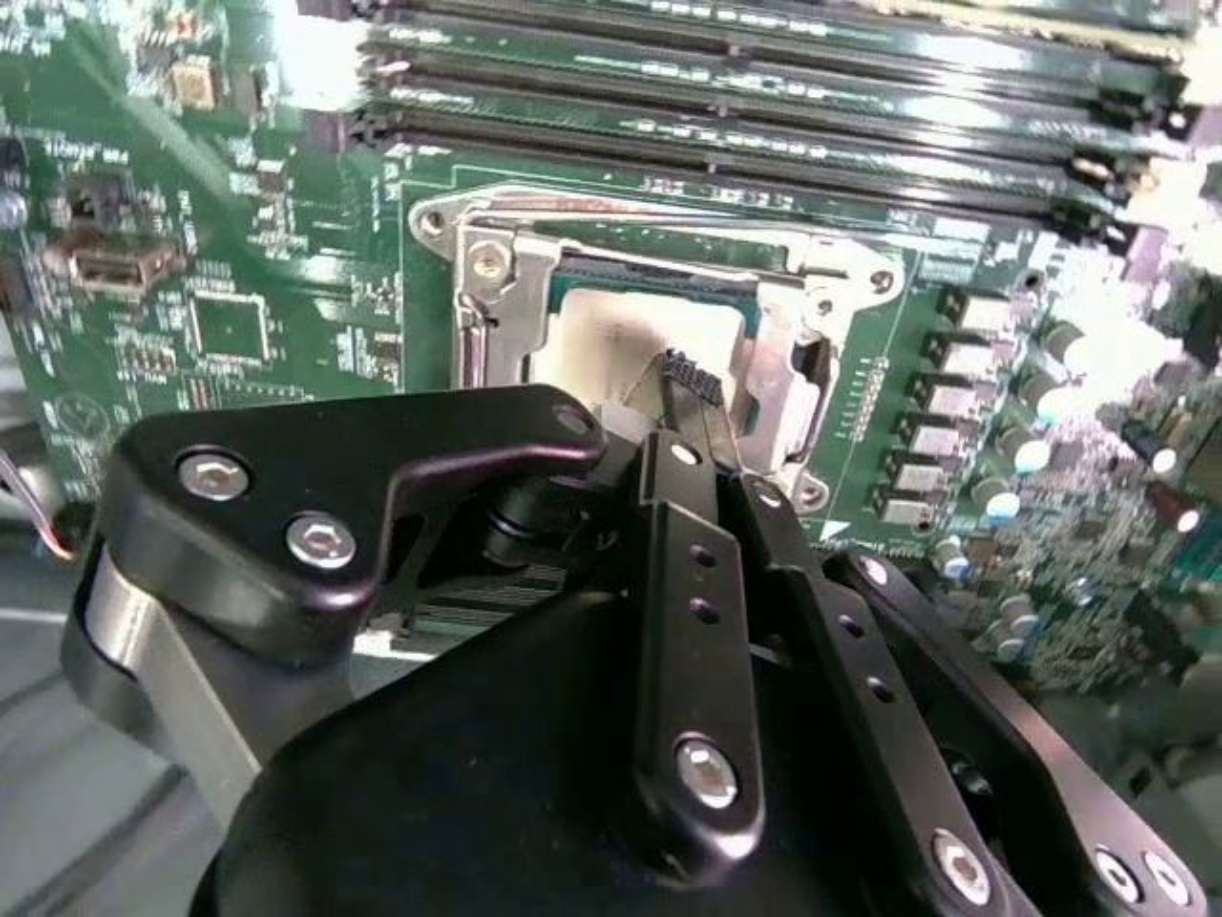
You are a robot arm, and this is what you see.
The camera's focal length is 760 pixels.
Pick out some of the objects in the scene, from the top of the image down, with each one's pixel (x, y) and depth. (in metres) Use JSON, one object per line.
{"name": "black memory slot", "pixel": [1060, 90], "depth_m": 0.136}
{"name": "black memory slot", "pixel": [694, 100], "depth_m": 0.139}
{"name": "black memory slot", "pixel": [380, 127], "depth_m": 0.133}
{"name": "black memory slot", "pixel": [669, 136], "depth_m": 0.143}
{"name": "metal CPU socket bracket", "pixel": [505, 268], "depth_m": 0.152}
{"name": "green motherboard", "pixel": [948, 272], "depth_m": 0.158}
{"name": "silver cylindrical capacitor", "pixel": [1064, 341], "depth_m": 0.161}
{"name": "silver cylindrical capacitor", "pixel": [1047, 396], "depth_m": 0.165}
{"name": "silver cylindrical capacitor", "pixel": [1140, 438], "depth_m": 0.174}
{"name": "silver cylindrical capacitor", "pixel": [1022, 447], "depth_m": 0.172}
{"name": "silver cylindrical capacitor", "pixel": [995, 497], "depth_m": 0.180}
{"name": "silver cylindrical capacitor", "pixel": [1173, 507], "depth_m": 0.181}
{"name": "silver cylindrical capacitor", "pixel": [948, 556], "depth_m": 0.192}
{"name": "silver cylindrical capacitor", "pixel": [1020, 614], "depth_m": 0.203}
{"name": "silver cylindrical capacitor", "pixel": [1005, 646], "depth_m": 0.207}

